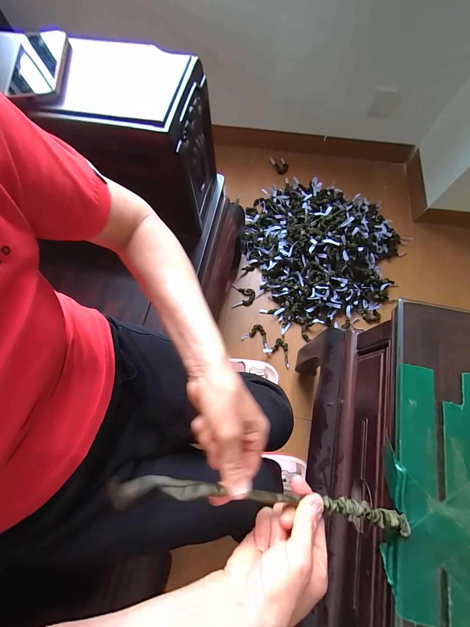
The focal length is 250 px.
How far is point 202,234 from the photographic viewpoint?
1.998 feet

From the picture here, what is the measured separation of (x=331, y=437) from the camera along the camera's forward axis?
464mm

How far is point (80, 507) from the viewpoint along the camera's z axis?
0.310 meters

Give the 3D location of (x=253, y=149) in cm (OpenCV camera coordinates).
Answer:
(9.0, -77.2, 116.4)

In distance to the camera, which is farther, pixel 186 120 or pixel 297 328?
pixel 297 328

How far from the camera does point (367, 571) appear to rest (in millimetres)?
311

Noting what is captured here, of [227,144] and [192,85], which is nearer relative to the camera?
[192,85]

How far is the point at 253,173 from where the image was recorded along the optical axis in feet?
4.009

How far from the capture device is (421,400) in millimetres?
297

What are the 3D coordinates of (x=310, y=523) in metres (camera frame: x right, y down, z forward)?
(0.069, 0.192, 0.226)

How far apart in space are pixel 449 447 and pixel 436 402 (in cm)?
4.8

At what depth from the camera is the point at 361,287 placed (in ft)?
3.084

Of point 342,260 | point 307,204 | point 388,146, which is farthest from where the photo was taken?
point 388,146

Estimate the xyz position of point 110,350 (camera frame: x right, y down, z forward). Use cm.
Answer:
(-18.3, 5.5, 36.2)

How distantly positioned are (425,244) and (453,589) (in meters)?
1.095

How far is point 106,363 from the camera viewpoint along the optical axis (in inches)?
13.33

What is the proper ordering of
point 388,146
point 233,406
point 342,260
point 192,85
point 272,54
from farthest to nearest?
point 388,146 → point 342,260 → point 272,54 → point 192,85 → point 233,406

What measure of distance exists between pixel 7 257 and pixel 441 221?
1336 mm

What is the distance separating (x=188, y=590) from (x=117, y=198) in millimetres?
386

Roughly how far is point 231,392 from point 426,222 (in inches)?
46.45

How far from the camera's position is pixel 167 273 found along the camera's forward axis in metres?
0.275

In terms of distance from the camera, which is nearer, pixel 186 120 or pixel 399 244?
pixel 186 120

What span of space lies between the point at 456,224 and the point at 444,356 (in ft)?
3.349
